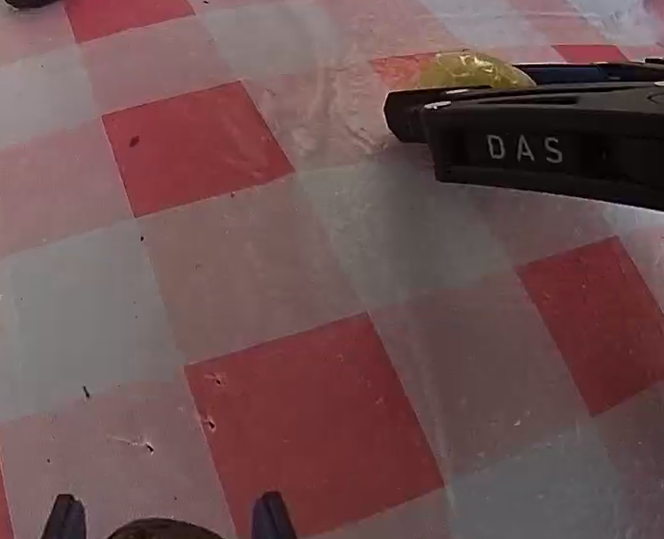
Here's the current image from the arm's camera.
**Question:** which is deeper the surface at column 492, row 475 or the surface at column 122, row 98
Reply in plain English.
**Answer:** The farther one is the surface at column 122, row 98.

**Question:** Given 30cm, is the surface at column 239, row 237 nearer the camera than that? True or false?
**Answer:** true

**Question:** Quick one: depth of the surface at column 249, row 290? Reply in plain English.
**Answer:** Maybe 17.4cm.

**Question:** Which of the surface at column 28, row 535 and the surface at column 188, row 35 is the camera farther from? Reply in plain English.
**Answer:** Looks like the surface at column 188, row 35.

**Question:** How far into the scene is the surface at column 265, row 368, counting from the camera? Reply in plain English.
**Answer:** It's about 16.1cm away.

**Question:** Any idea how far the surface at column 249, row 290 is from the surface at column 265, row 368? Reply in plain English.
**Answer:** Roughly 2.5cm in a straight line.

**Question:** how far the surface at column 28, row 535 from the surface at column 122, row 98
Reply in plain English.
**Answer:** Roughly 16.4cm.

